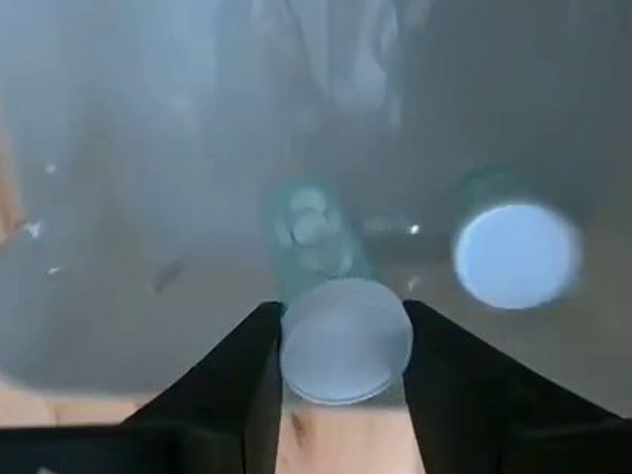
How far is point [528, 450] from me, looking through this camera? -> 5.5 cm
Is it more than 7 cm from the camera to the white cap located at [339, 338]? Reply YES or NO. -> YES
